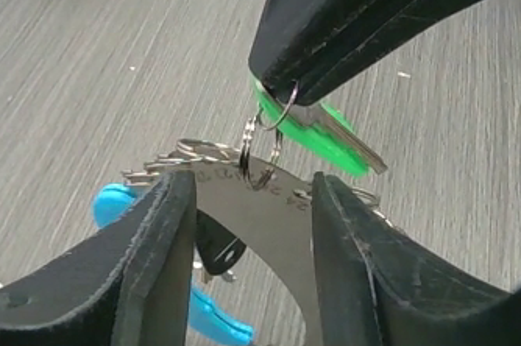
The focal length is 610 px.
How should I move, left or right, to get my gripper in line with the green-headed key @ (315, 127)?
Confirmed: right.
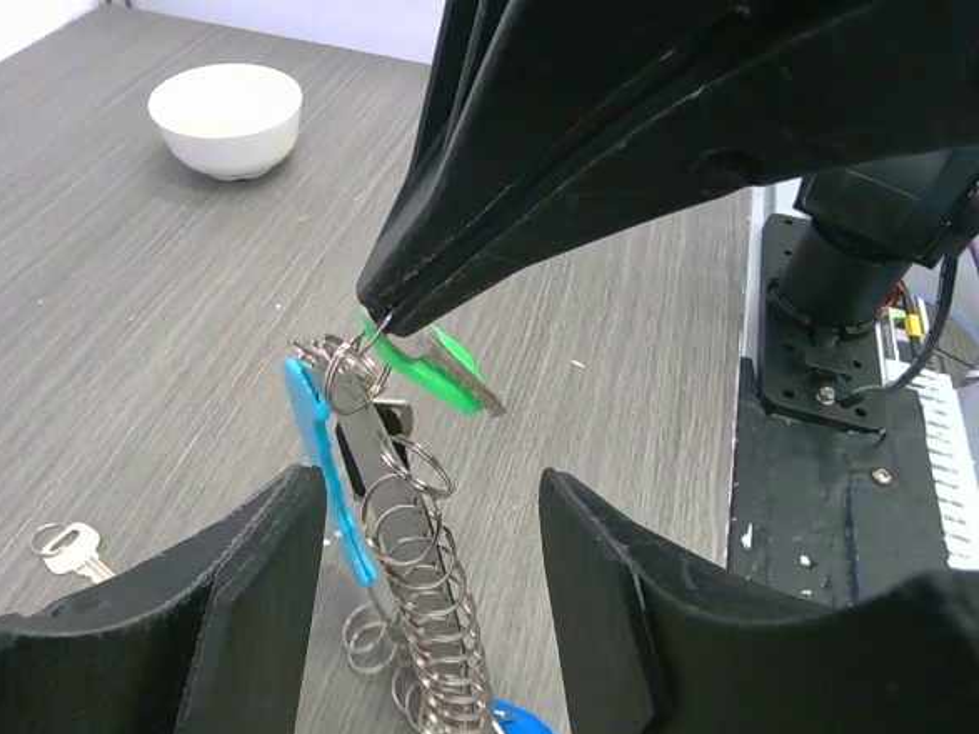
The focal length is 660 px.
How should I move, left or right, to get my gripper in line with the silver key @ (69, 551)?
Confirmed: left.
